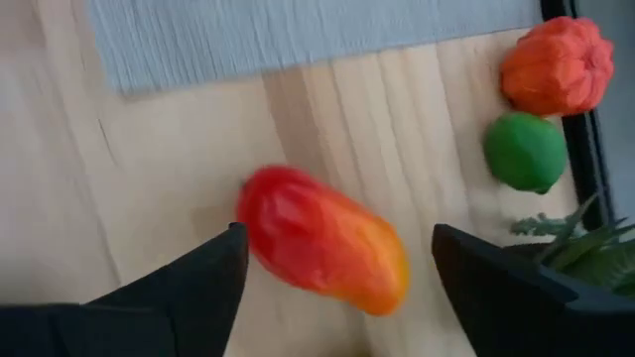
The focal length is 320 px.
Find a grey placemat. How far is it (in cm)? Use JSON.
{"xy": [175, 43], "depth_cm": 19.0}
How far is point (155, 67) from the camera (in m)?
0.186
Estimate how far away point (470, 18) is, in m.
0.268
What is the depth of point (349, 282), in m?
0.170
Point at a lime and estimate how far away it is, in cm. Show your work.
Pixel: (523, 145)
Endpoints: (511, 186), (538, 118)
Size in pixels = √((538 - 511)² + (186 - 118)²) = 73 px
True size ≈ 5.6 cm
Distance from the camera = focal length × true size / size in pixels = 320 × 5.6 / 73 = 24.5 cm
